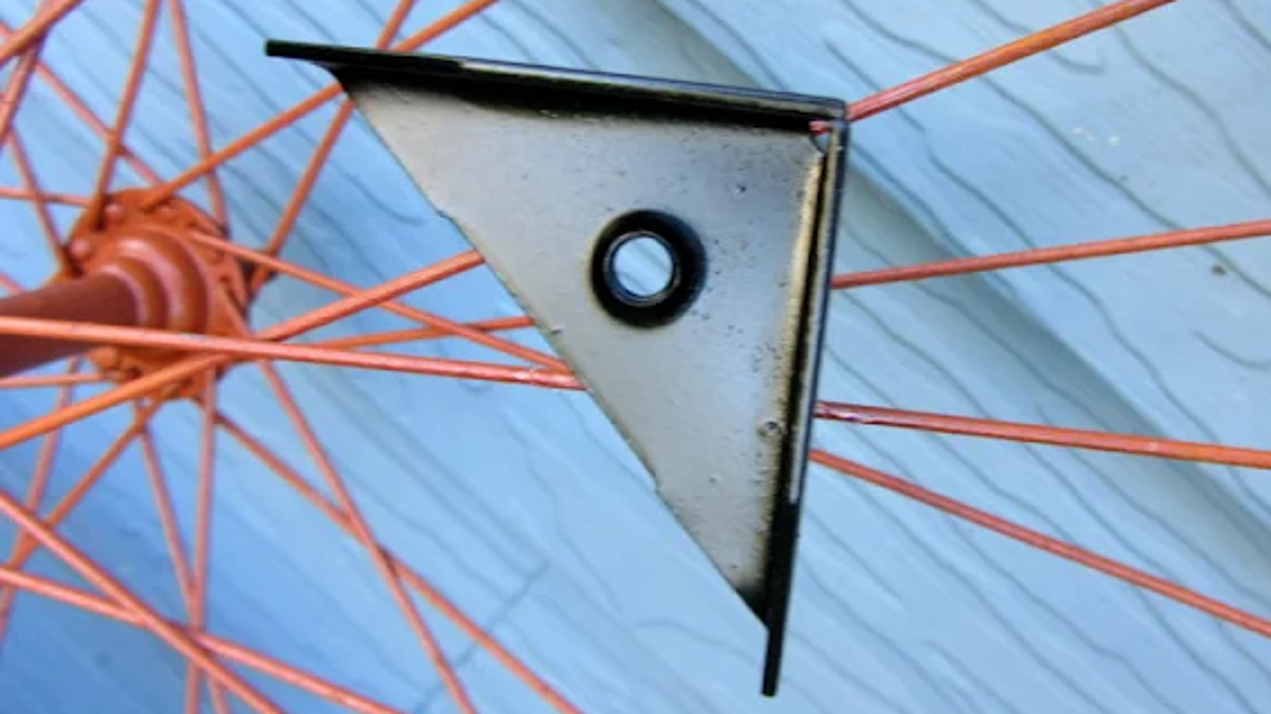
1. Depth estimate for the metal bracket at <703, 263>, please.
22.6 centimeters
2. Where along the depth axis is the black grommet, counting from the camera?
22.7 centimeters
3. Camera-to-spot at <1074, 600> range?
43.5 centimeters
4. distance from camera to the orange painted hub at <160, 277>?
33.4 centimeters
